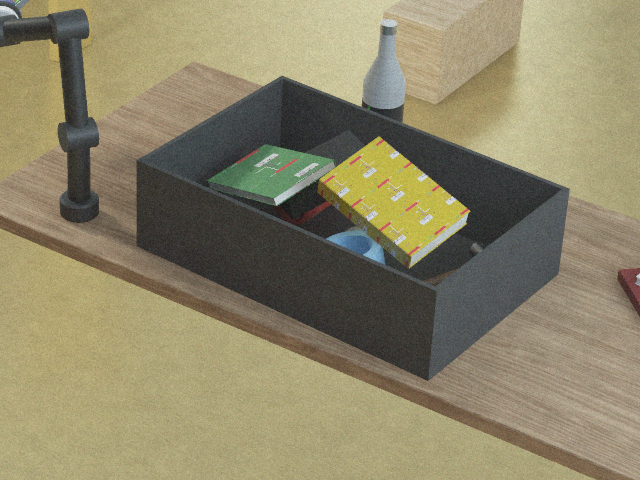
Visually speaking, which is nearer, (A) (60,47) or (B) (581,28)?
(A) (60,47)

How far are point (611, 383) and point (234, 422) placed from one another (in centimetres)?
142.8

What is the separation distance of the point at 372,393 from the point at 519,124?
1.345 m

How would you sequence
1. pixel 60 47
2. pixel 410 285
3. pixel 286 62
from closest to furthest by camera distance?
pixel 410 285 < pixel 60 47 < pixel 286 62

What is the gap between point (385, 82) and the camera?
11.931ft

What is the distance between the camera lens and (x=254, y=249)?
334.4 cm

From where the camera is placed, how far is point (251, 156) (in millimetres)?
3571

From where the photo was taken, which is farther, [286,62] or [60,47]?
[286,62]

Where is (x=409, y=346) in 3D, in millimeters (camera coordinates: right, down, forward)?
(140, 167, 3223)

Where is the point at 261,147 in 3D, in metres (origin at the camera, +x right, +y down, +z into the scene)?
(-0.102, -0.161, 3.593)

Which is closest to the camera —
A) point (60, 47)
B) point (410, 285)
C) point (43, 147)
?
point (410, 285)

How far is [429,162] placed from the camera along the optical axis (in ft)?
11.700

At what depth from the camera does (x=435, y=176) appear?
3571 millimetres

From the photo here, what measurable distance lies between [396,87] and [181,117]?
47.6 cm

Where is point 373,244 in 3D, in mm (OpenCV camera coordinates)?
(87, 7, 3333)

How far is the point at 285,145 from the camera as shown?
12.331 ft

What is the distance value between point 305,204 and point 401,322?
0.363m

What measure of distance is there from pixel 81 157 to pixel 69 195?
0.084m

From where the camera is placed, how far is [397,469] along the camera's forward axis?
173.25 inches

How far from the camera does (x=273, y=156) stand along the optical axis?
3.541 metres

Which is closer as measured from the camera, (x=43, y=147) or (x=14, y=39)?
(x=14, y=39)

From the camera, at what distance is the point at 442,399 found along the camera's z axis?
3192 mm

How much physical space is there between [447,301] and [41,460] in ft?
4.822
